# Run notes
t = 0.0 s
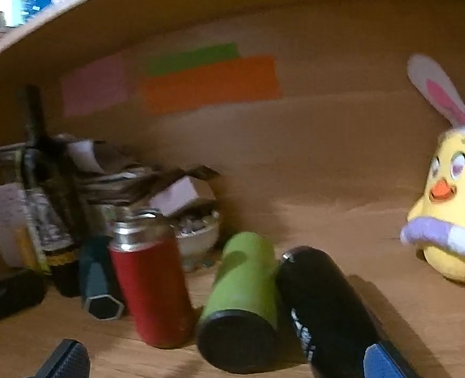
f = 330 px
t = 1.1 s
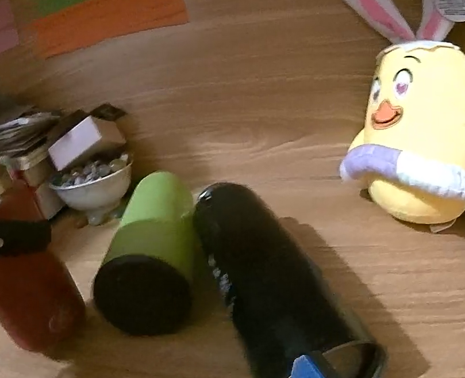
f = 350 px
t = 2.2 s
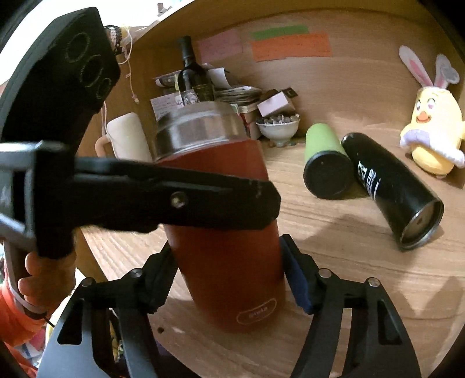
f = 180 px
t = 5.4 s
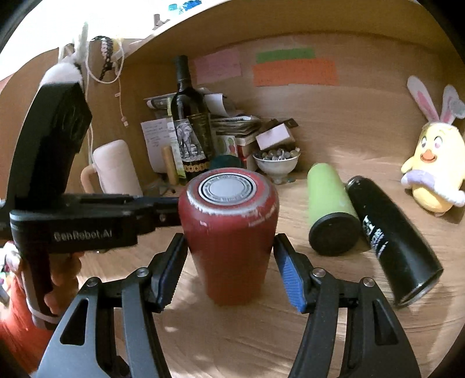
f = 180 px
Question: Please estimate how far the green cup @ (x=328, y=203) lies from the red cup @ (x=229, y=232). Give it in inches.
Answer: The actual distance between the green cup @ (x=328, y=203) and the red cup @ (x=229, y=232) is close to 6.1 inches.

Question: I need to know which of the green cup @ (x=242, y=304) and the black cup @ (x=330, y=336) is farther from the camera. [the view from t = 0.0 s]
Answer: For the green cup @ (x=242, y=304) versus the black cup @ (x=330, y=336), the deeper object is the green cup.

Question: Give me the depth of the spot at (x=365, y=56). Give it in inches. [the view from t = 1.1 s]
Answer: The camera's distance to the spot at (x=365, y=56) comes out to 15.6 inches.

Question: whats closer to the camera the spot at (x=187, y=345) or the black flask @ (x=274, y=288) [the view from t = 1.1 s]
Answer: Of the spot at (x=187, y=345) and the black flask @ (x=274, y=288), the lower depth value goes to the black flask @ (x=274, y=288).

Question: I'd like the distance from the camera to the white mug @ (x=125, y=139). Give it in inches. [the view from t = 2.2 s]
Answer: The white mug @ (x=125, y=139) sits 13.1 inches from the camera.

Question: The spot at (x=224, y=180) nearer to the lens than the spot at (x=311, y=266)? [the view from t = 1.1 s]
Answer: No.

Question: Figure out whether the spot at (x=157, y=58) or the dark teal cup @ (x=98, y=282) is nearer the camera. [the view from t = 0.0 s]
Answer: Measured from the camera, the closer of the dark teal cup @ (x=98, y=282) and the spot at (x=157, y=58) is the dark teal cup @ (x=98, y=282).

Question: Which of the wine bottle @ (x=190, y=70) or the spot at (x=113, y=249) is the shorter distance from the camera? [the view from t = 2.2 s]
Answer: In the comparison between the wine bottle @ (x=190, y=70) and the spot at (x=113, y=249), the closer to the camera is the spot at (x=113, y=249).

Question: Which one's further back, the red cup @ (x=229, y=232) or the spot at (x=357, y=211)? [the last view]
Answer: Of the red cup @ (x=229, y=232) and the spot at (x=357, y=211), the more distant from the viewpoint is the spot at (x=357, y=211).

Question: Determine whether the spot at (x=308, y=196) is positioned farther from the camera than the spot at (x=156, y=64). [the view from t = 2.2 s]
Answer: No.

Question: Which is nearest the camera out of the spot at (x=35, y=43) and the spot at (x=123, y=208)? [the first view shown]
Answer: Of the two, the spot at (x=35, y=43) and the spot at (x=123, y=208), the one nearest the camera is the spot at (x=35, y=43).

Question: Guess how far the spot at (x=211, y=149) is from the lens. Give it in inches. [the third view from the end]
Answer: The distance from the camera to the spot at (x=211, y=149) is 18.3 inches.

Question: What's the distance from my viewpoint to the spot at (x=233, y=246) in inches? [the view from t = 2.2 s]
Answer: The camera's distance to the spot at (x=233, y=246) comes out to 3.1 inches.

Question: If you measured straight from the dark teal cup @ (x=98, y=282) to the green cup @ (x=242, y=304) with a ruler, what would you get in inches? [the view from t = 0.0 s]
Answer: The 3D distance between the dark teal cup @ (x=98, y=282) and the green cup @ (x=242, y=304) comes to 7.4 inches.

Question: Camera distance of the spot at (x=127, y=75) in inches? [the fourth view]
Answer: The range from the camera to the spot at (x=127, y=75) is 13.4 inches.

